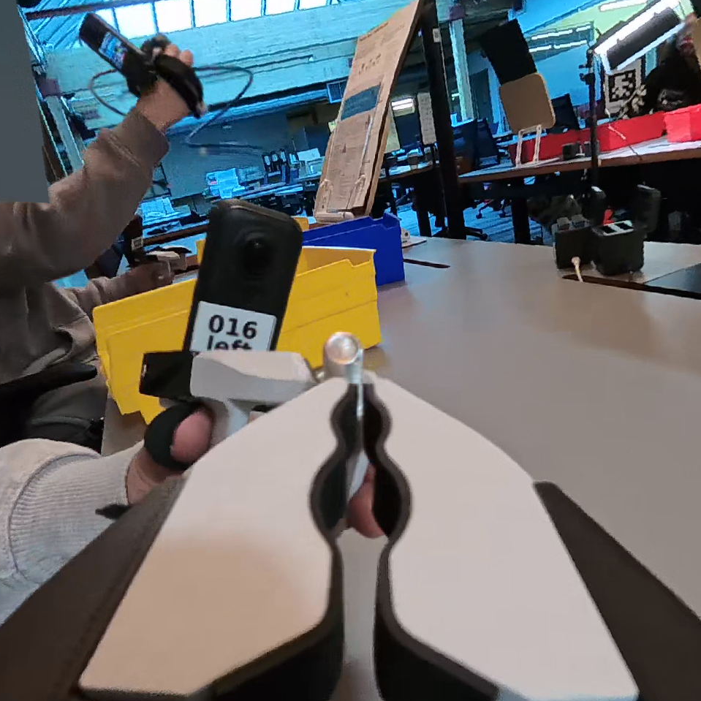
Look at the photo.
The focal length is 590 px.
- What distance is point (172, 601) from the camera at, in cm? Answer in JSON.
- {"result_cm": 7}
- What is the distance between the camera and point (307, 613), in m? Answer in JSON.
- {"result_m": 0.07}
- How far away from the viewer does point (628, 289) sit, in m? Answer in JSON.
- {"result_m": 0.66}
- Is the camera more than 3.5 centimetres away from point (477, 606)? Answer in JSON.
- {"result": true}
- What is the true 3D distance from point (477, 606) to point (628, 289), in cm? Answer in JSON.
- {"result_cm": 67}
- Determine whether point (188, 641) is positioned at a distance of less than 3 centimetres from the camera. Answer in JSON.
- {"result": false}
